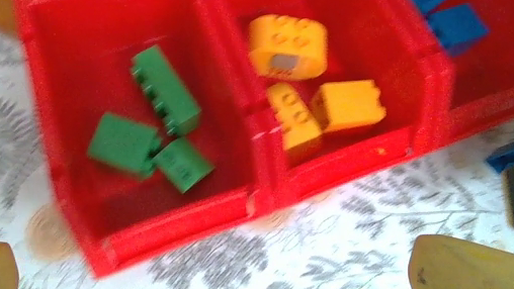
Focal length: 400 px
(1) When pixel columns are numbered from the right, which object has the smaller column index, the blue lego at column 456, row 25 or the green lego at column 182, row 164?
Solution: the blue lego
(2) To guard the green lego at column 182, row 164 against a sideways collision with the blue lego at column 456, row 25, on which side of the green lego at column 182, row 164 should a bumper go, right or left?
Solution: right
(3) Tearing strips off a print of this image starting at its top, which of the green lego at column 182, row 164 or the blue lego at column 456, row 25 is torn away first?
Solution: the blue lego
